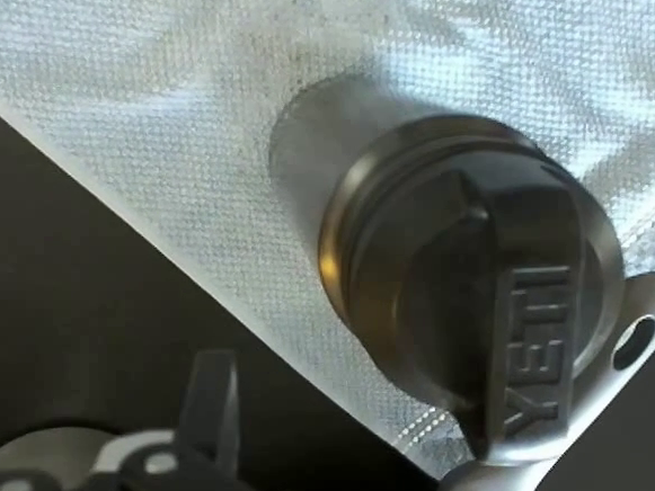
Q: distance between the surface at (522, 274) and the surface at (19, 230)? Tell me briefly. -> ~12.8 in
Depth reading at the surface at (383, 72)? Tell me briefly. -> I'd say 17.6 in.
Which one is closer up, the surface at (200, 297) or the surface at (448, 371)? Tell me briefly. -> The surface at (448, 371).
The surface at (19, 230) — depth? Tell me briefly. -> About 17.4 in.
